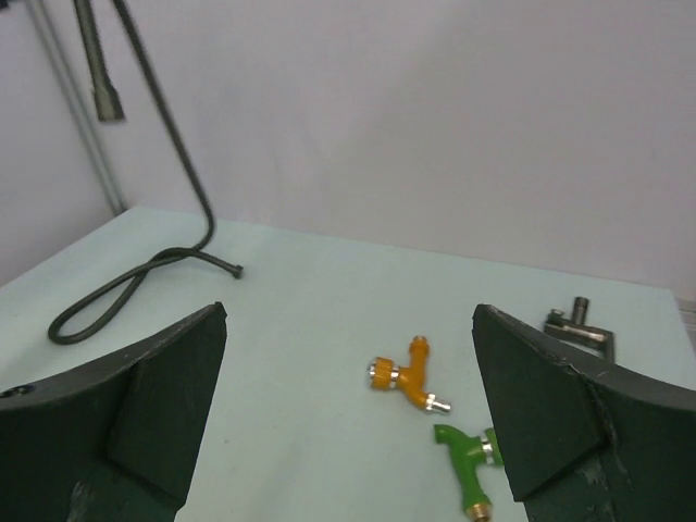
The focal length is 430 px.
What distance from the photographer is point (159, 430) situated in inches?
3.83

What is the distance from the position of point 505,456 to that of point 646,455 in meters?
0.063

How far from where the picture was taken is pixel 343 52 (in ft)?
2.076

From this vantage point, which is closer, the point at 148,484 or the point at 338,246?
the point at 148,484

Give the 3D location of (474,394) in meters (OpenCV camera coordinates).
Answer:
(0.149, 0.160, 0.520)

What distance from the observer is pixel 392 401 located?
51.7 centimetres

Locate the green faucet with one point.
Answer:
(467, 462)

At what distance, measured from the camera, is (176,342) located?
0.107 metres

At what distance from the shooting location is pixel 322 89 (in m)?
0.677

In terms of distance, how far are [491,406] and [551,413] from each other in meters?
0.043

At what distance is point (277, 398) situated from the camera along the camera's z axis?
20.88 inches

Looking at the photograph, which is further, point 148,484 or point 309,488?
point 309,488

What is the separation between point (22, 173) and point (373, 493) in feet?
2.835

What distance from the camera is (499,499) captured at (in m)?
0.418

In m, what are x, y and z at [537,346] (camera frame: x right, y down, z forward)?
(0.044, 0.020, 0.102)

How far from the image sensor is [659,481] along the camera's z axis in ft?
0.203

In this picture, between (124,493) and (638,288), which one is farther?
(638,288)

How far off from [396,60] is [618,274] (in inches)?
19.02
